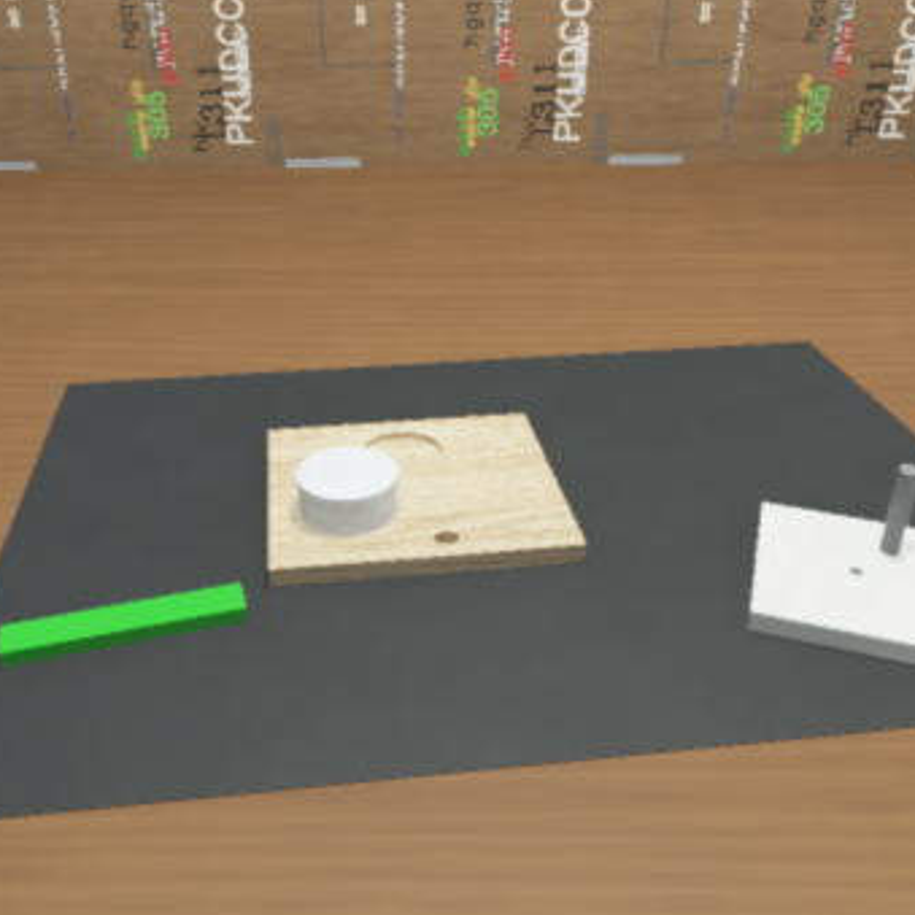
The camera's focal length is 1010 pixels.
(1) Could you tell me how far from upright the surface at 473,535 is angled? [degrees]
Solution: 89
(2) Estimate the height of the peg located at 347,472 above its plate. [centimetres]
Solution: 2
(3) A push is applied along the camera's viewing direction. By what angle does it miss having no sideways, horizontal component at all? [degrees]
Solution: 60
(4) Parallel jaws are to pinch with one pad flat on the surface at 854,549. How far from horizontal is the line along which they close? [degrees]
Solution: 90
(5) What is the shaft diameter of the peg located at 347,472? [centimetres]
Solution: 5
